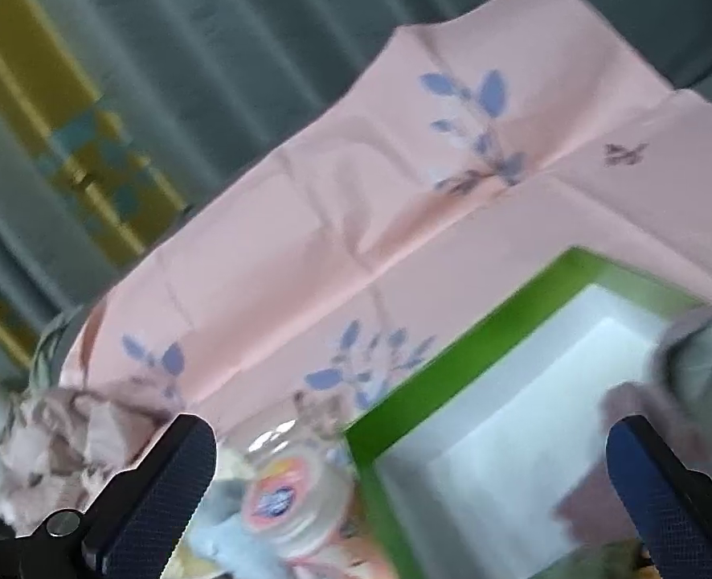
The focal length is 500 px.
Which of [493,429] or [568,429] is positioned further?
[493,429]

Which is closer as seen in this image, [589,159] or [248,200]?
[589,159]

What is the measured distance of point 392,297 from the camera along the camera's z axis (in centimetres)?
54.8

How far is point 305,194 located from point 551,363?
416 millimetres

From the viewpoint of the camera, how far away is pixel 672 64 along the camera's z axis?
1.733 ft

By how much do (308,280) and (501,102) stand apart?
1.111 feet

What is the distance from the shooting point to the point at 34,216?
1.015m

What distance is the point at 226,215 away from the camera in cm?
68.0

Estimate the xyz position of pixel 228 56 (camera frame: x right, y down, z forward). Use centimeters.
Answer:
(-28.4, -49.2, 95.9)

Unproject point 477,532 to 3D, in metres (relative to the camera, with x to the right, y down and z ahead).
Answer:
(0.069, 0.146, 0.266)

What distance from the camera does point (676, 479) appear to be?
0.242 feet

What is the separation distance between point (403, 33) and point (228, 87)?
535 mm

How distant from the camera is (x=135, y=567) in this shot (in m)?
0.072

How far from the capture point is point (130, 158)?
104.0 cm

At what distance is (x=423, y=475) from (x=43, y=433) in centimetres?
63.0

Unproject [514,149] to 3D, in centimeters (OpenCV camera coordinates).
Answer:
(19.2, -17.2, 56.9)

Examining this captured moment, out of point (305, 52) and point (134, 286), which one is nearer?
point (134, 286)

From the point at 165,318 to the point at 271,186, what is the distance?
0.818ft

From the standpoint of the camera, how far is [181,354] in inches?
27.73

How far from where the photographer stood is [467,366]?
12.27 inches

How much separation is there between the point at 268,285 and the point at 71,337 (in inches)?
16.70

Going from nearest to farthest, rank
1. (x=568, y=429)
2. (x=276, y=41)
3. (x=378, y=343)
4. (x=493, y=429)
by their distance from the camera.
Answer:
(x=568, y=429), (x=493, y=429), (x=378, y=343), (x=276, y=41)

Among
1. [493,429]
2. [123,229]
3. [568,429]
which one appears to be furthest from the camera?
[123,229]
